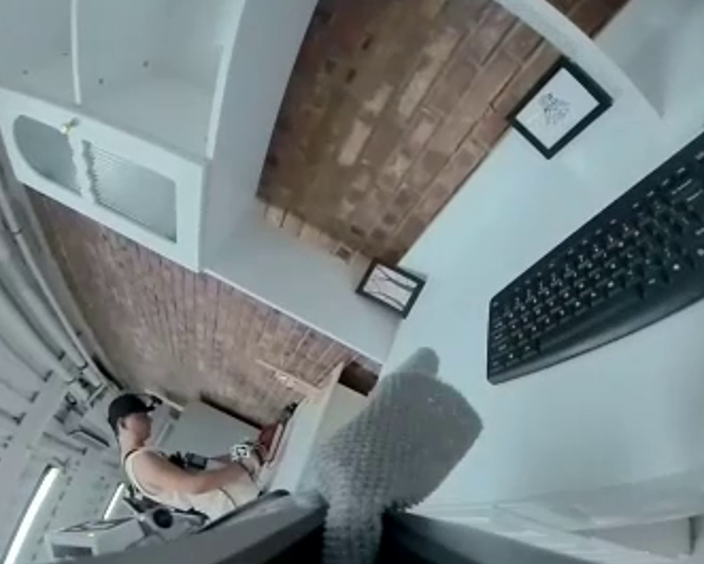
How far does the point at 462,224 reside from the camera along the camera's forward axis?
730 mm

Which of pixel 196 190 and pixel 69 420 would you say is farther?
pixel 69 420

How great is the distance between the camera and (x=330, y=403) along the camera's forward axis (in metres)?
1.27

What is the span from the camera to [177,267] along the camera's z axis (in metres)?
1.31

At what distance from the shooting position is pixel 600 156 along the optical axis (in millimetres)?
400

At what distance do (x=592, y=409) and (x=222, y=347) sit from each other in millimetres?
1775

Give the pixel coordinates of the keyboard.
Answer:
(690, 245)

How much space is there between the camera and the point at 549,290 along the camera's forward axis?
0.34m

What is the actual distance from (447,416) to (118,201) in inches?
33.17

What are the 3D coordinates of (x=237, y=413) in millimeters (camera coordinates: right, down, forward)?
(-992, 1091, 2487)

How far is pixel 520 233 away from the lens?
1.685ft

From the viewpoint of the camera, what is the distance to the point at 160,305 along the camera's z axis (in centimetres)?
159.7

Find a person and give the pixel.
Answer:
(160, 469)

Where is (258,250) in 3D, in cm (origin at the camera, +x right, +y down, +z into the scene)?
(-24.5, -8.8, 84.5)

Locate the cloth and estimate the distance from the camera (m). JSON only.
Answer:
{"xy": [394, 450], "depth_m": 0.091}

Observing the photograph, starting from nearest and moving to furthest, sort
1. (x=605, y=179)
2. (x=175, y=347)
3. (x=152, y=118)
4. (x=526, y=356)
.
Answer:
1. (x=526, y=356)
2. (x=605, y=179)
3. (x=152, y=118)
4. (x=175, y=347)

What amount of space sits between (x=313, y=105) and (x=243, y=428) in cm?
246.2

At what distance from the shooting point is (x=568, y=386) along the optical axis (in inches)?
10.25

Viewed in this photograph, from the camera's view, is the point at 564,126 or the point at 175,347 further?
the point at 175,347

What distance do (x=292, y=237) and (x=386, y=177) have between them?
306 millimetres
